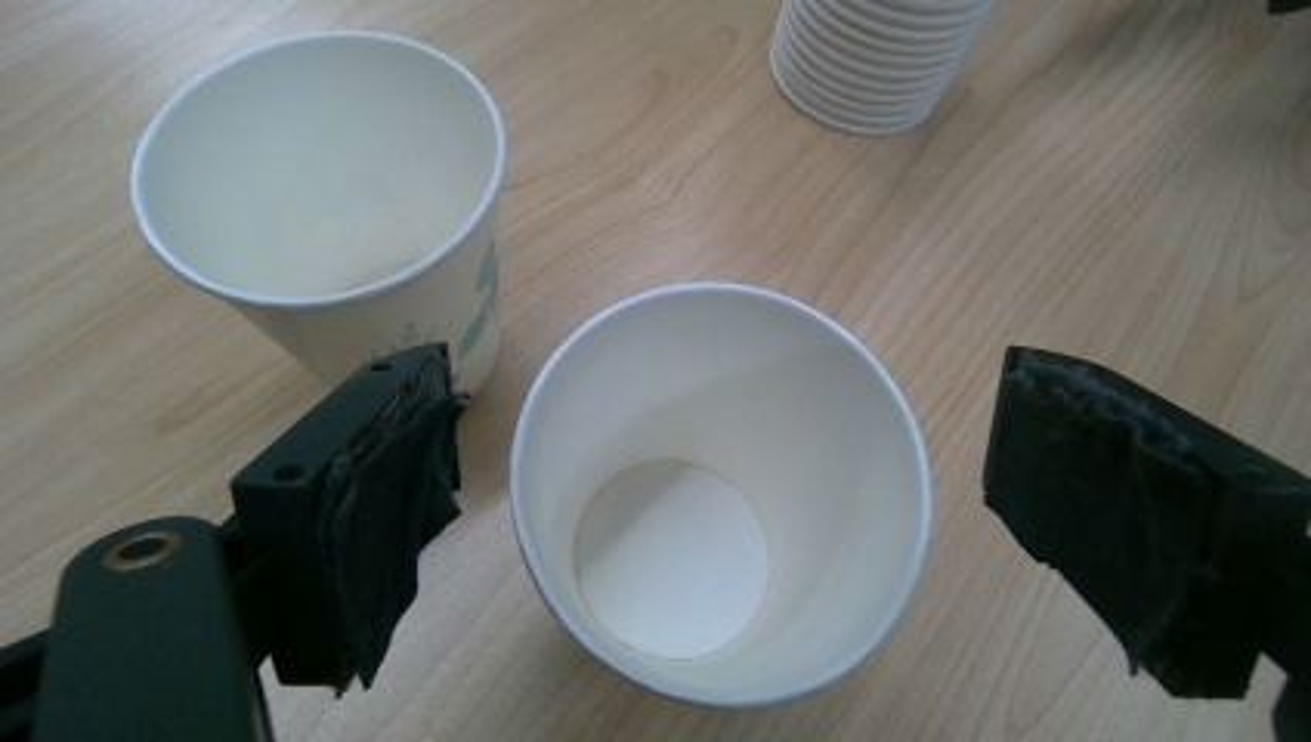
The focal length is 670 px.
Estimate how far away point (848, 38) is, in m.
0.23
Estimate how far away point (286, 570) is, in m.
0.07
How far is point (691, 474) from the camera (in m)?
0.19
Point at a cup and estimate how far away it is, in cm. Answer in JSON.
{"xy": [320, 162], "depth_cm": 17.0}
